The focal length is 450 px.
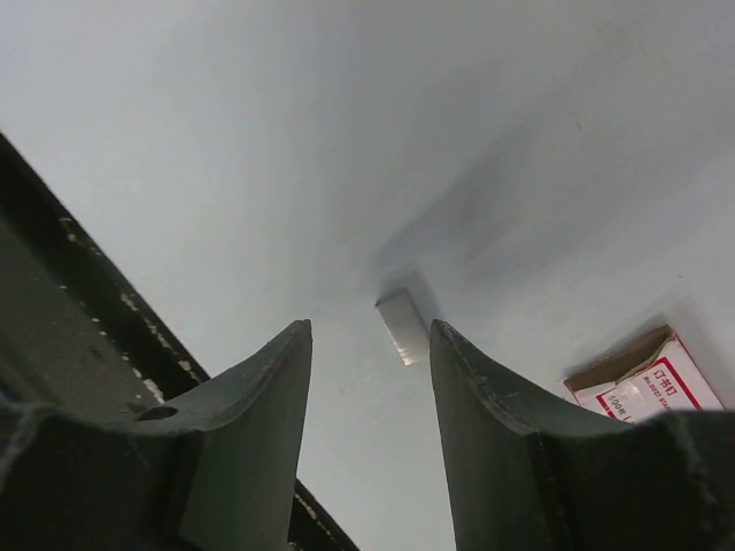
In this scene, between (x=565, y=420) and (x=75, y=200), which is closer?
(x=565, y=420)

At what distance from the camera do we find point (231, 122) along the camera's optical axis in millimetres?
160

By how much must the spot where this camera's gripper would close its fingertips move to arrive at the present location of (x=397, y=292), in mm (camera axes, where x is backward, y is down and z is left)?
(-19, -12, -11)

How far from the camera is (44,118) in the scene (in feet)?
0.558

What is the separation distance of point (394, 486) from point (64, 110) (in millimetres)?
199

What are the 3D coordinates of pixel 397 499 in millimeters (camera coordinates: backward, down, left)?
(-193, 96, -11)

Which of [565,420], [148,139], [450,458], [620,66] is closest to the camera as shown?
[565,420]

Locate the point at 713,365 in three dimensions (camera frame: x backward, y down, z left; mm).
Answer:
(-159, 31, -122)

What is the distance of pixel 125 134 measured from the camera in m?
0.167

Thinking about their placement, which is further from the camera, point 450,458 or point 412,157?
point 412,157

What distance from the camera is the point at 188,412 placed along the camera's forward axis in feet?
0.242

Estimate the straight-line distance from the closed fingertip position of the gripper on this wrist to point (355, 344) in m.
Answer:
0.029

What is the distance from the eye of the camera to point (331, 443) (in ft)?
0.623

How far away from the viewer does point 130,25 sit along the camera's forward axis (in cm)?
15.6

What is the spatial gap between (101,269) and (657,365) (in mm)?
214

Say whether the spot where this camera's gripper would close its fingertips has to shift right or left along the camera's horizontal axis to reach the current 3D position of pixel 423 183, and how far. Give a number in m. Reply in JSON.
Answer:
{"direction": "right", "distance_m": 0.019}

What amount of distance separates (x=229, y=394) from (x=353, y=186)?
95 millimetres

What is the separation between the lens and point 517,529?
0.216 feet

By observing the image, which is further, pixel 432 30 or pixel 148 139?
pixel 148 139

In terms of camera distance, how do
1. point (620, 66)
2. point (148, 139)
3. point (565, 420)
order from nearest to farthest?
1. point (565, 420)
2. point (620, 66)
3. point (148, 139)

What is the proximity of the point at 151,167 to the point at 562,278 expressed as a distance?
157mm

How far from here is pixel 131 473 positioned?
45mm

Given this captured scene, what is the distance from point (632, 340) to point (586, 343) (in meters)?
0.016

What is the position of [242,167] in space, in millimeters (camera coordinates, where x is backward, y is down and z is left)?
(-164, -41, 48)

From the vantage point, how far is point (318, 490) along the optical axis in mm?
198

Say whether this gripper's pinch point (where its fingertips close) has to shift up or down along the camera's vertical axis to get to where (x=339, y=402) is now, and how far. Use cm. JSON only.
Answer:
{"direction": "down", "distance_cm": 3.4}

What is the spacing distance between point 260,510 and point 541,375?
4.76 inches
